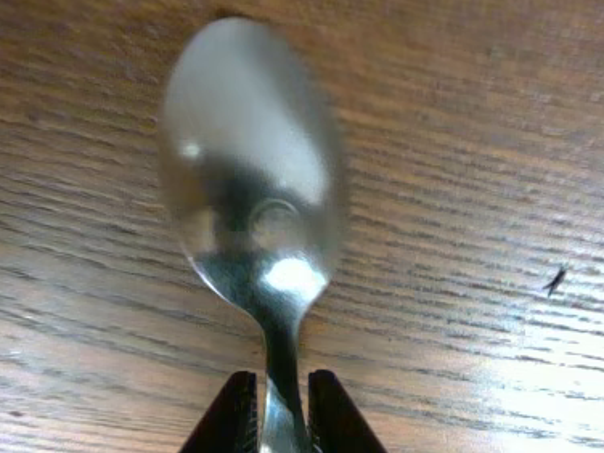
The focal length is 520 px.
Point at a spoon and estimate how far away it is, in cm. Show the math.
Pixel: (251, 146)
Endpoints: (195, 268), (339, 250)
Apparent span = √((339 - 195)² + (268 - 250)²) = 145 px
Actual span ≈ 2.5 cm
Depth = focal length · actual span / apparent span = 520 · 2.5 / 145 = 9.0 cm
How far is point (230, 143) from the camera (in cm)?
8.2
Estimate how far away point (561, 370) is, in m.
0.10
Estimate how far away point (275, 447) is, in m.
0.10
